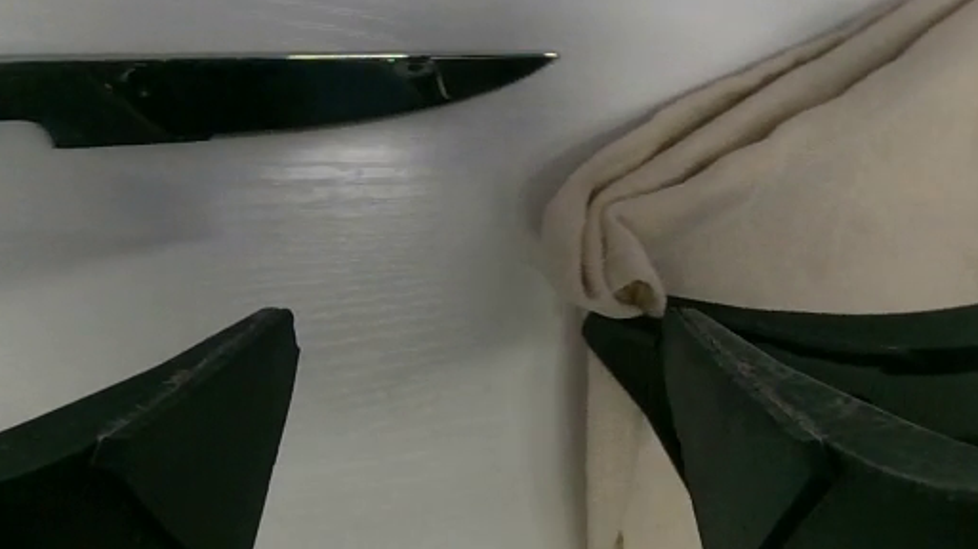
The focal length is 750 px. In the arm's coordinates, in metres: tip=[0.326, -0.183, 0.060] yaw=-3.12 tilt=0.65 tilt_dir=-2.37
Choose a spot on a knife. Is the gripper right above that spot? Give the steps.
Knife: pixel (235, 86)
Where the gripper would land: (387, 227)
Gap right in the picture: about -0.031 m
Gap up in the picture: about 0.042 m
Picture right, in the arm's axes = (cos(yaw), sin(yaw)) = (cos(-3.12), sin(-3.12)) = (-1.000, -0.022)
Picture up, in the arm's axes = (-sin(yaw), cos(yaw)) = (0.022, -1.000)
Move = gap right * picture right + gap up * picture up = -0.031 * (-1.000, -0.022) + 0.042 * (0.022, -1.000) = (0.032, -0.041) m
Goal = tip + move = (0.326, -0.183) + (0.032, -0.041) = (0.358, -0.224) m
Distance to move = sqrt(0.032^2 + (-0.041)^2) = 0.052 m
Lined up (within 0.02 m)? 0.052 >= 0.02, so no
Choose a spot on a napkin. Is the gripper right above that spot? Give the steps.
Napkin: pixel (845, 182)
Where the gripper would land: (387, 227)
Gap right in the picture: about 0.168 m
Gap up in the picture: about -0.020 m, ignoring height (the point only appears above the landing spot because of the viewpoint)
Picture right, in the arm's axes = (cos(yaw), sin(yaw)) = (cos(-3.12), sin(-3.12)) = (-1.000, -0.022)
Picture up, in the arm's axes = (-sin(yaw), cos(yaw)) = (0.022, -1.000)
Move = gap right * picture right + gap up * picture up = 0.168 * (-1.000, -0.022) + (-0.020) * (0.022, -1.000) = (-0.168, 0.016) m
Goal = tip + move = (0.326, -0.183) + (-0.168, 0.016) = (0.158, -0.167) m
Distance to move = sqrt((-0.168)^2 + 0.016^2) = 0.169 m
Lined up (within 0.02 m)? 0.169 >= 0.02, so no
